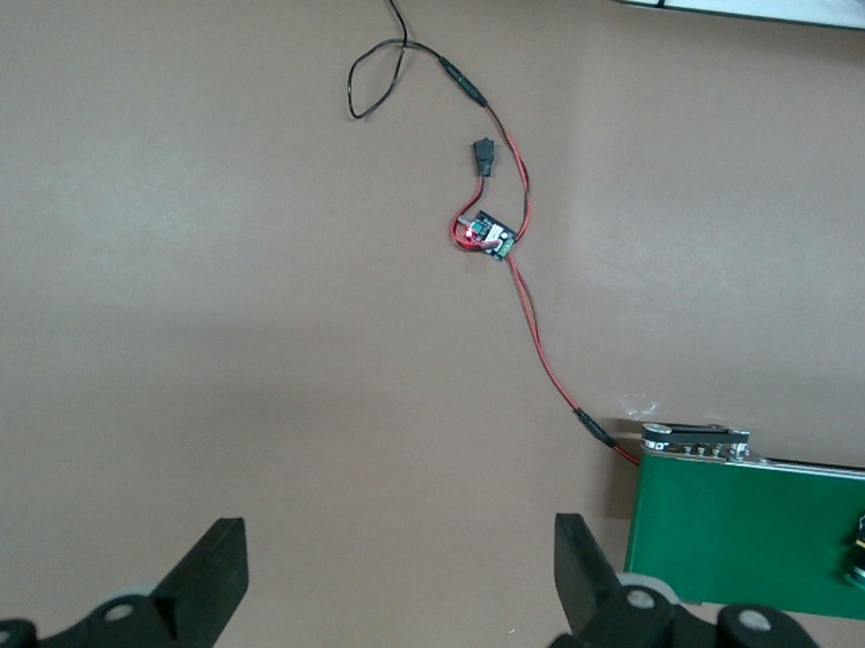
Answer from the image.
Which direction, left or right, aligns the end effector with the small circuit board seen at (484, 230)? right
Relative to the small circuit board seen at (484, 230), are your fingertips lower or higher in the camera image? lower
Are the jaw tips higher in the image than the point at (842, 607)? yes
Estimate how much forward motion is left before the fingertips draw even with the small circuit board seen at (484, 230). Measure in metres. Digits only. 0.413
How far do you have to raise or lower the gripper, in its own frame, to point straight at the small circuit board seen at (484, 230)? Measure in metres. 0.134 up
